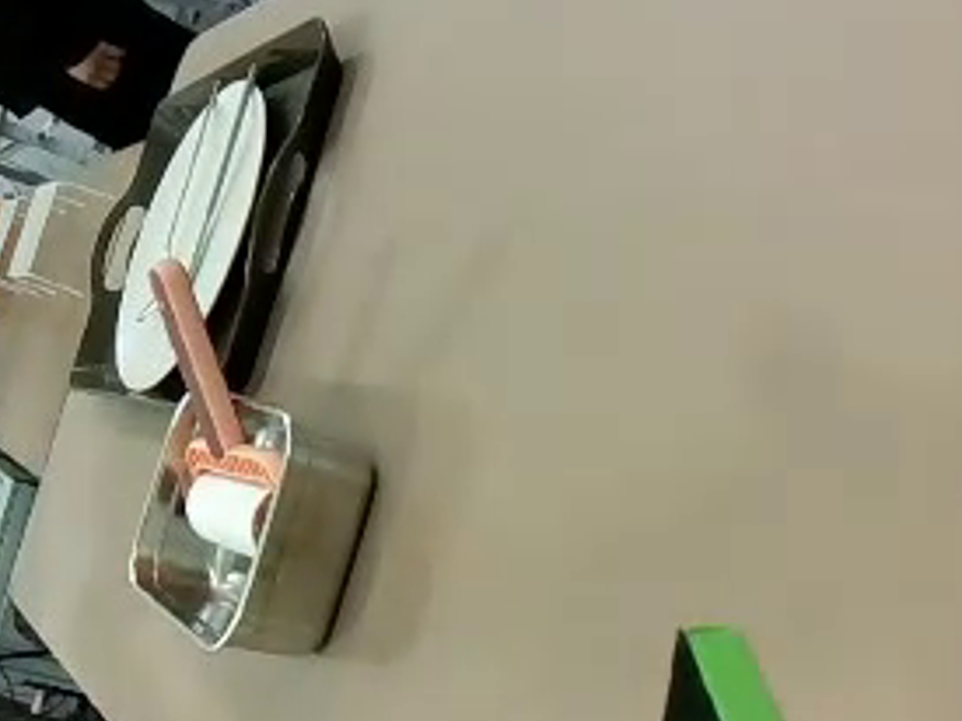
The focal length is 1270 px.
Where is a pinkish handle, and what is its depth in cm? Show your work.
Pixel: (173, 285)
Opposite edges: (163, 260), (228, 448)
Apparent size = sqrt((228 - 163)^2 + (448 - 260)^2) = 199 px
True size ≈ 10.6 cm
Distance = focal length * true size / apparent size = 1270 * 10.6 / 199 = 67.6 cm
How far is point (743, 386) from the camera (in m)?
0.42
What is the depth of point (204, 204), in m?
0.99
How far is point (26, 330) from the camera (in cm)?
251.2
